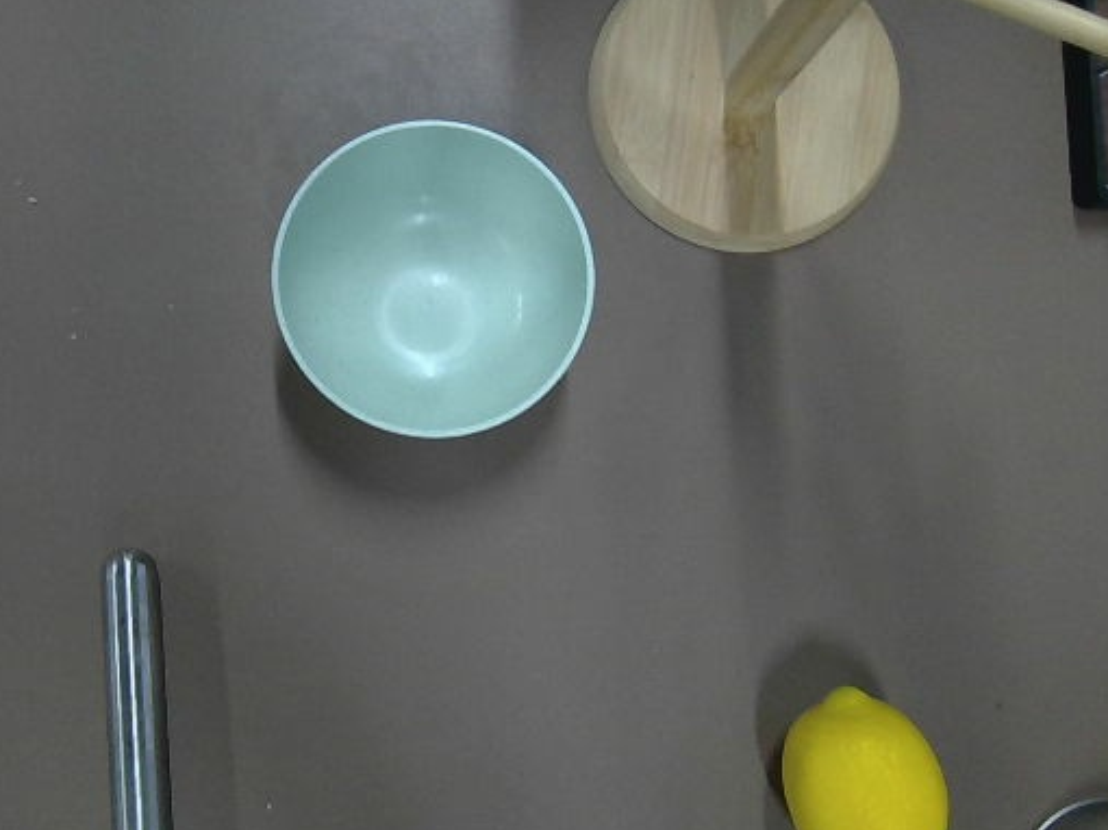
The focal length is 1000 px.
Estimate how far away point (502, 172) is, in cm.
43.1
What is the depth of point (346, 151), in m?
0.418
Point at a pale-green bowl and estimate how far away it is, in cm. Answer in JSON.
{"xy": [433, 270], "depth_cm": 46.5}
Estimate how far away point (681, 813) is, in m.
0.463
